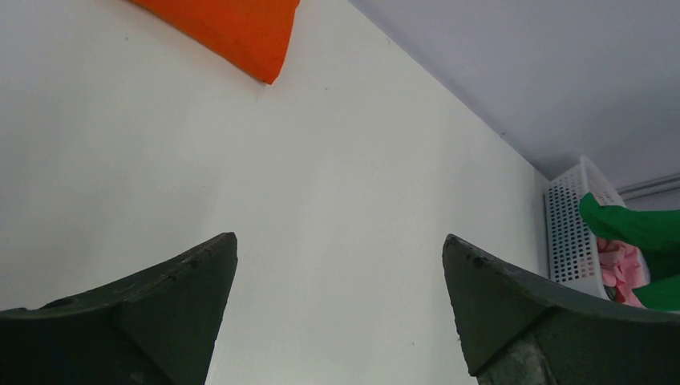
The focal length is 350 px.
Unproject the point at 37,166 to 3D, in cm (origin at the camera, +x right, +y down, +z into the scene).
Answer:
(-23.4, -2.0, 26.9)

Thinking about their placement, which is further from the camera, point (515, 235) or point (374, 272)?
point (515, 235)

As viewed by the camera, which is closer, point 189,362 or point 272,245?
point 189,362

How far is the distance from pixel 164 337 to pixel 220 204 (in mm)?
269

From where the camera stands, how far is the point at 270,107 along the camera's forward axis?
42.3 cm

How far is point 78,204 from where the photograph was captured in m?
0.276

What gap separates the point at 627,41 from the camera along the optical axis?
0.579 m

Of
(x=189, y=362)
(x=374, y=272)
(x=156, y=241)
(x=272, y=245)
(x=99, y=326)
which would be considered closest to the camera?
(x=99, y=326)

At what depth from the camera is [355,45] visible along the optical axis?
57.2cm

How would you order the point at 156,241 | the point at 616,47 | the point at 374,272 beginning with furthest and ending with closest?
the point at 616,47, the point at 374,272, the point at 156,241

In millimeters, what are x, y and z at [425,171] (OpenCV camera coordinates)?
(140, -36, 576)

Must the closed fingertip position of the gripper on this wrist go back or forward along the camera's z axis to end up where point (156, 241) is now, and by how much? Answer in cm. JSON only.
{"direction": "forward", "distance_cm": 15.2}

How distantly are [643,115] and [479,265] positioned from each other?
2.741ft

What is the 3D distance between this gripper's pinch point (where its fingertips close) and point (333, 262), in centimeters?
26.7

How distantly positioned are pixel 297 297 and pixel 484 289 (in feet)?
0.951

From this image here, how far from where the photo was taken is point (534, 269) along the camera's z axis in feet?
2.286

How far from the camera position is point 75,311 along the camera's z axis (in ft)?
0.209

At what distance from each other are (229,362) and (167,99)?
259 mm

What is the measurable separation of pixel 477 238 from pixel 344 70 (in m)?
0.362

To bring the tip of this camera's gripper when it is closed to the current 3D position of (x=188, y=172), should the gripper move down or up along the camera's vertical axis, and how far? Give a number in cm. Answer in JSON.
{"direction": "up", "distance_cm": 3.8}

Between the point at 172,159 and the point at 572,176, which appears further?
the point at 572,176

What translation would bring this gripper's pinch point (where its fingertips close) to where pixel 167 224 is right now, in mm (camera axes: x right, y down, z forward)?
(-153, 9, 162)

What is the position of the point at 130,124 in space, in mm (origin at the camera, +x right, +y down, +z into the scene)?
(-193, -63, 319)

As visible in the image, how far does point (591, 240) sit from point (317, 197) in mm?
591

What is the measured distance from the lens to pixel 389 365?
413 millimetres

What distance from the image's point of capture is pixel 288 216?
0.390 metres

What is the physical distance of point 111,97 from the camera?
0.316 m
